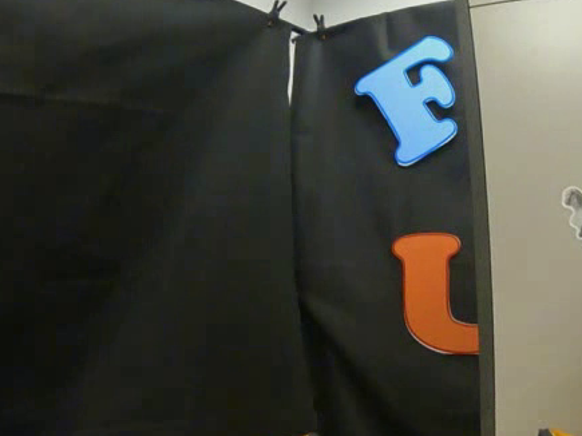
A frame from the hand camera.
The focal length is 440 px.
What is the distance between point (x=90, y=233) and point (x=276, y=137), measured point to point? [cm] Answer in JSON.
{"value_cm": 51.4}
Of point (x=90, y=233) and point (x=276, y=137), which is a longer way from the camera? Answer in JSON.
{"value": "point (x=276, y=137)"}
how far is it point (x=439, y=419) to point (x=309, y=64)
[cm] Answer in JSON.
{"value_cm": 107.6}
Has point (x=394, y=387) got more than 60cm of space between it and the camera? Answer in JSON.
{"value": true}
Of point (x=439, y=419) and point (x=264, y=72), which is a longer way from the camera? Answer in JSON.
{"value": "point (x=264, y=72)"}
Point (x=181, y=278) or point (x=309, y=64): which one is nearer the camera? Answer in JSON.
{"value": "point (x=181, y=278)"}
What's the spatial distance between point (x=181, y=278) and point (x=394, y=387)? [cm] Answer in JSON.
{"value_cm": 55.3}
